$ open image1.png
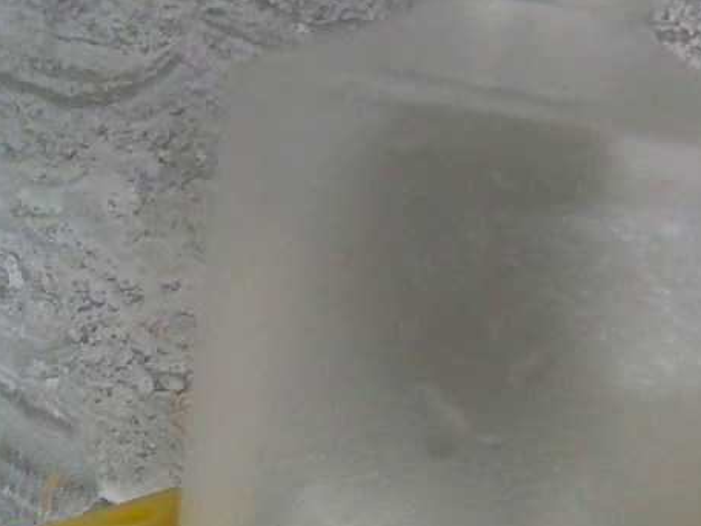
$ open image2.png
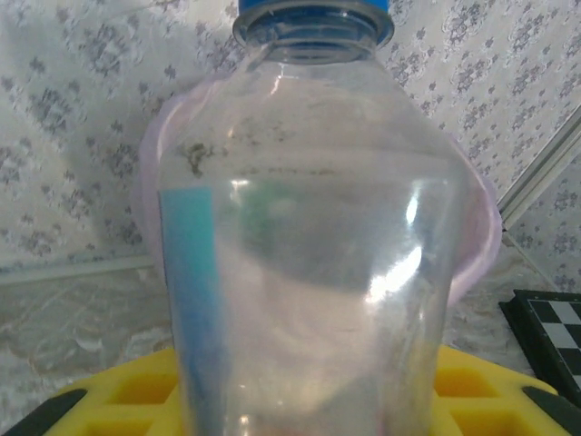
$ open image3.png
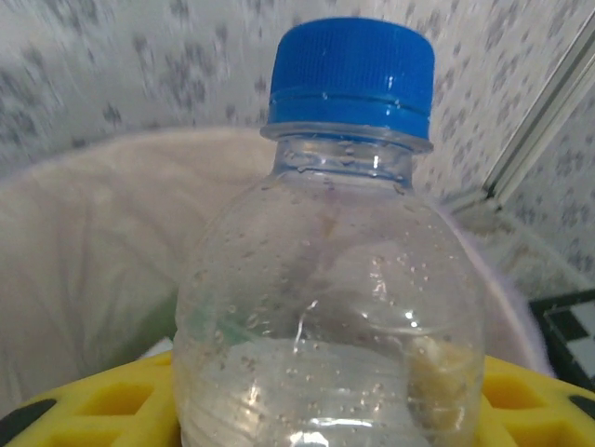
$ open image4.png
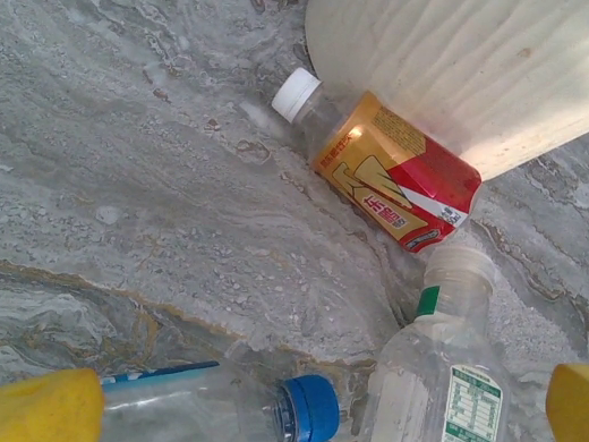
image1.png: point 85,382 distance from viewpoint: 11 centimeters
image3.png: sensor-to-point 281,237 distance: 7 centimeters
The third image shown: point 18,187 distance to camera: 18 centimeters
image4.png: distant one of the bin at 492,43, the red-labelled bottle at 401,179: The red-labelled bottle
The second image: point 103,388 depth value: 6 centimeters
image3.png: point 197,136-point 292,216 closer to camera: Point 292,216
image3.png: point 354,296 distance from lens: 6 centimeters
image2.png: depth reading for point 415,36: 43 centimeters
